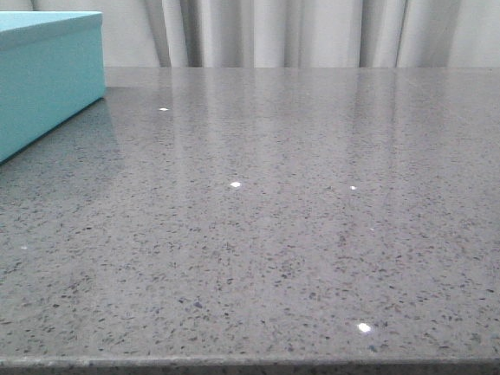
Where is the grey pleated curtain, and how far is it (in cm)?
(152, 19), 78.8 cm
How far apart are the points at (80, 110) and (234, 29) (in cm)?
40.7
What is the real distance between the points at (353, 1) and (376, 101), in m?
0.177
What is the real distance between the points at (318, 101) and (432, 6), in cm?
25.0
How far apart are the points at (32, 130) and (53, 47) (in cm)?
8.9
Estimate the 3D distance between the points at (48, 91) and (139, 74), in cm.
36.1
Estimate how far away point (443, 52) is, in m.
0.795
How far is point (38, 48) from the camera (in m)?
0.386
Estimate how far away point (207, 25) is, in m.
0.741
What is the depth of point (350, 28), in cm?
72.2
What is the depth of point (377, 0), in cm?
74.0
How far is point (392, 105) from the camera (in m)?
0.776
